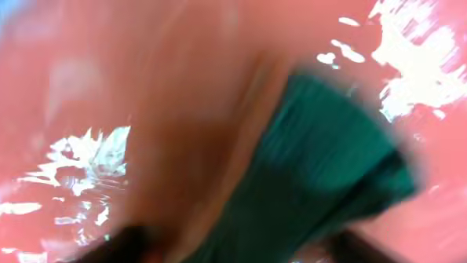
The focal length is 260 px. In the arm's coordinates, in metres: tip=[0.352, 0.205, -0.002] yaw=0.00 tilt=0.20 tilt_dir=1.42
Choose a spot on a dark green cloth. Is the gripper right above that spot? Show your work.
Dark green cloth: at (323, 157)
Spot straight below the gripper: (236, 232)
Gap right in the image ≈ 0.027 m
Gap up in the image ≈ 0.032 m
Image right, in the arm's axes = (cos(yaw), sin(yaw)) = (cos(0.00), sin(0.00)) = (1.000, 0.000)
Image up, in the arm's axes = (-sin(yaw), cos(yaw)) = (0.000, 1.000)
Move = gap right × image right + gap up × image up = 0.027 × (1.000, 0.000) + 0.032 × (0.000, 1.000) = (0.027, 0.032) m
Goal = tip + move = (0.352, 0.205) + (0.027, 0.032) = (0.379, 0.237) m
Distance to move = √(0.027² + 0.032²) = 0.042 m
Lined up (within 0.02 m)? 0.042 ≥ 0.02, so no
